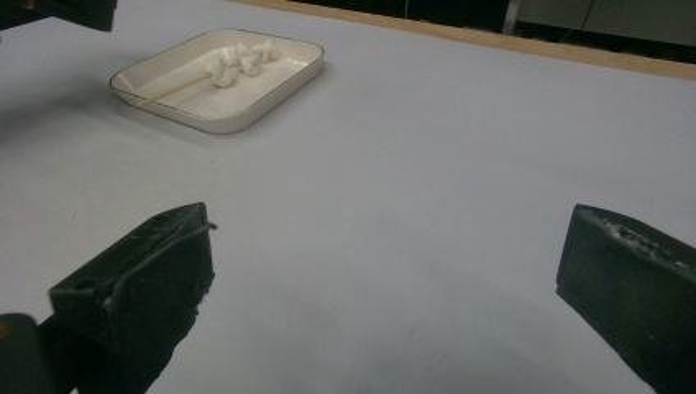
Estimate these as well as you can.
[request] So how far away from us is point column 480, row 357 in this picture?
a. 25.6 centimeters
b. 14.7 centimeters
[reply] b. 14.7 centimeters
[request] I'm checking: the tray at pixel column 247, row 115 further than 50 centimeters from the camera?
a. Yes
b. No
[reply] b. No
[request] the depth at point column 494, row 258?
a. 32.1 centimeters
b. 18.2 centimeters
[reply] b. 18.2 centimeters
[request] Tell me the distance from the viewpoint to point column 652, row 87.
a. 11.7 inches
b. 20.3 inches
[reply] a. 11.7 inches
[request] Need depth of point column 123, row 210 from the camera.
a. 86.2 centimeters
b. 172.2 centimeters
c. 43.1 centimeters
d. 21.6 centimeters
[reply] d. 21.6 centimeters
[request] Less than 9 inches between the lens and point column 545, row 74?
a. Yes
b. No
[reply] b. No
